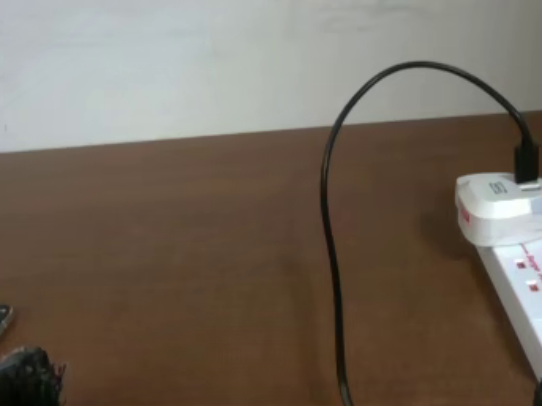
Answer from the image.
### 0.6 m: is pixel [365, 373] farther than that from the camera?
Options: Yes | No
No

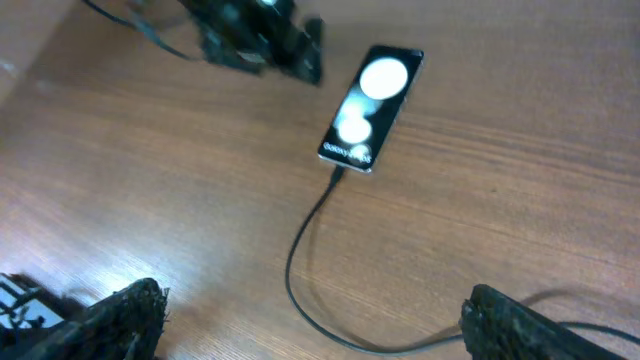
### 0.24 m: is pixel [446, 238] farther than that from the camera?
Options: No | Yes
Yes

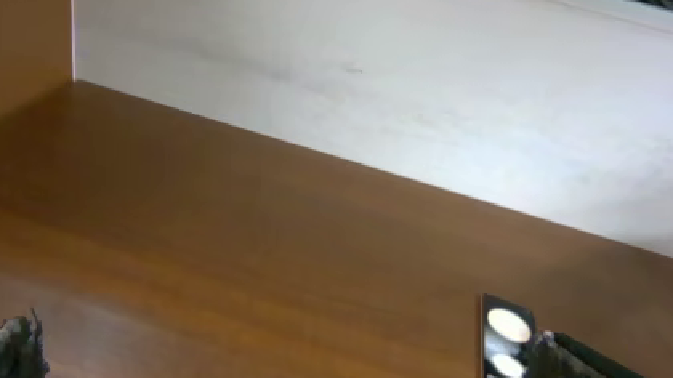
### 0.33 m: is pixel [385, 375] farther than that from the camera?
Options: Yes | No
Yes

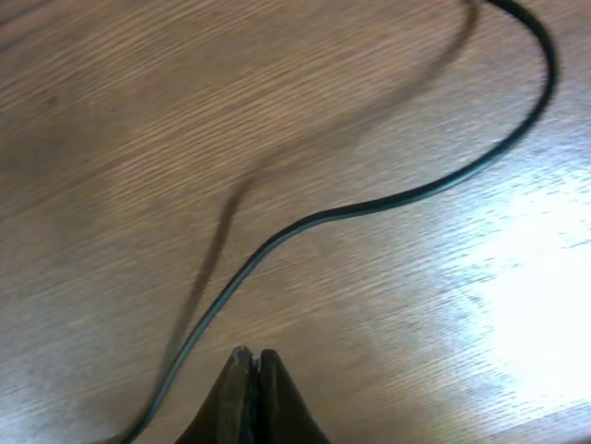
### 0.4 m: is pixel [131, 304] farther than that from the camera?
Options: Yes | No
No

